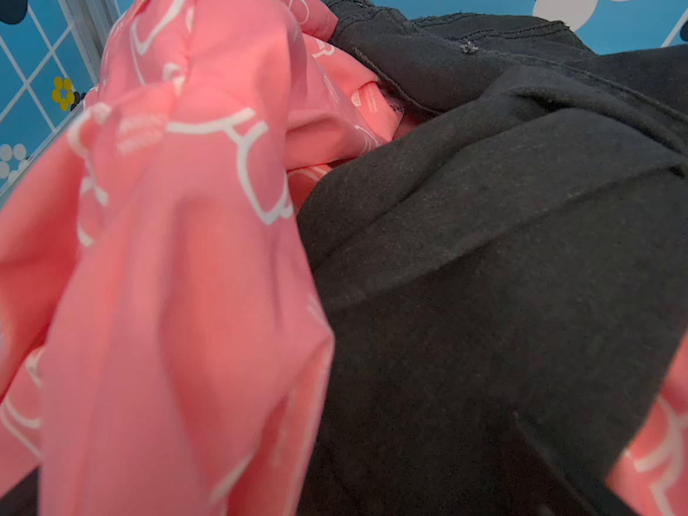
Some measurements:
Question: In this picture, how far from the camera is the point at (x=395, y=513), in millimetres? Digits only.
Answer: 113

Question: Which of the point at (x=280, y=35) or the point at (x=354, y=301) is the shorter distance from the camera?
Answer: point at (x=280, y=35)

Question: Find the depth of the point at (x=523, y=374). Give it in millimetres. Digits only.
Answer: 103

